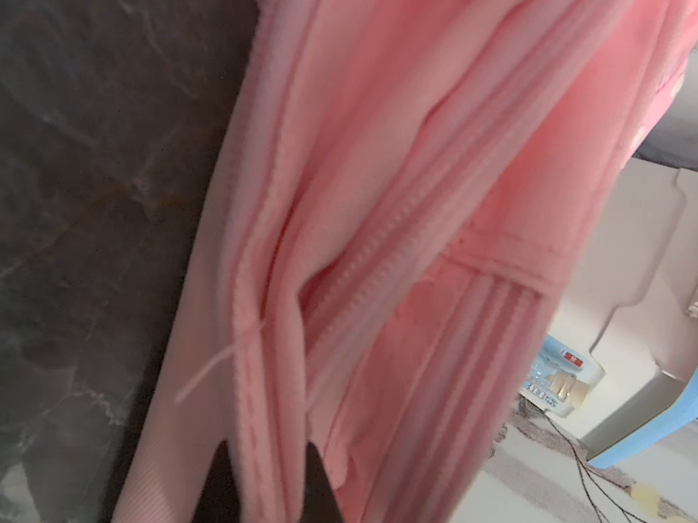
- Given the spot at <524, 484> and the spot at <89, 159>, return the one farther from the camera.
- the spot at <524, 484>
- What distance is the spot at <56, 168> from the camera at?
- 6.9 centimetres
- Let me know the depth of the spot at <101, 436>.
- 11.2 centimetres
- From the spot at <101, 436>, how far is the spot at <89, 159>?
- 6.7 centimetres
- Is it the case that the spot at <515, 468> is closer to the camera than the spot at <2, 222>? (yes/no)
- no
